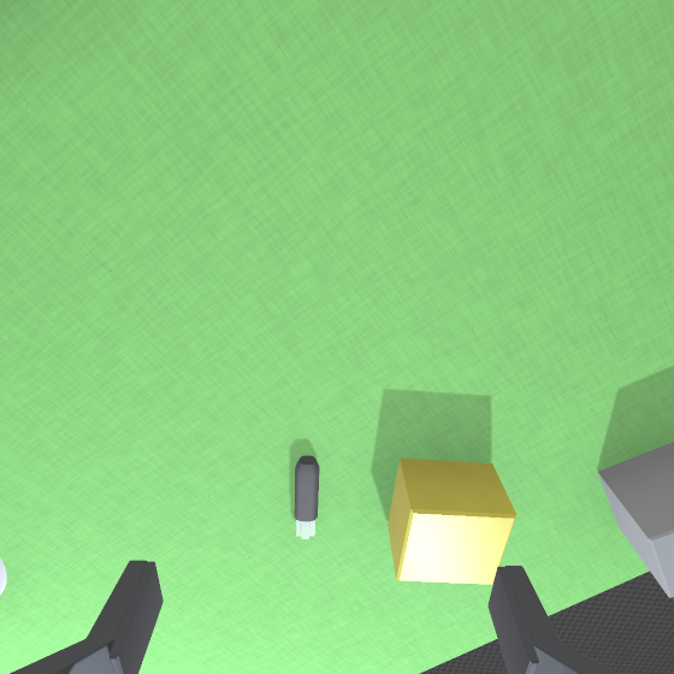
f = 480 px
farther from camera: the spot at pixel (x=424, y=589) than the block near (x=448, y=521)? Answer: yes
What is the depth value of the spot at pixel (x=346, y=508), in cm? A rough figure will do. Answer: I'd say 30 cm.
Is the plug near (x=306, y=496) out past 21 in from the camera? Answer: no
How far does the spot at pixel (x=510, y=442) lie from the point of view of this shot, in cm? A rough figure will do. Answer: It's 28 cm away.
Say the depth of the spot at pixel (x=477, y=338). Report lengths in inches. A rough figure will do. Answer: The depth is 10 in.
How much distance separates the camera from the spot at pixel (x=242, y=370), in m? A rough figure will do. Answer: It's 0.25 m away.
